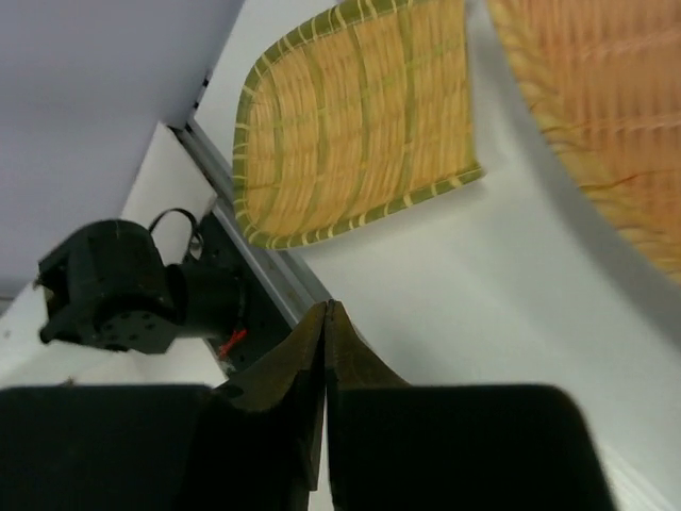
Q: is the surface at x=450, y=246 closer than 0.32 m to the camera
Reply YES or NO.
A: YES
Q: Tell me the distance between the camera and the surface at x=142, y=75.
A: 0.487 m, roughly.
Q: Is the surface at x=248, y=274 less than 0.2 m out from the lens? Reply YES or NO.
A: NO
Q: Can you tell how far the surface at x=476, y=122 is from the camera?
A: 0.248 m or so.
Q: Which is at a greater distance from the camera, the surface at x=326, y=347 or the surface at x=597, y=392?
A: The more distant is the surface at x=597, y=392.
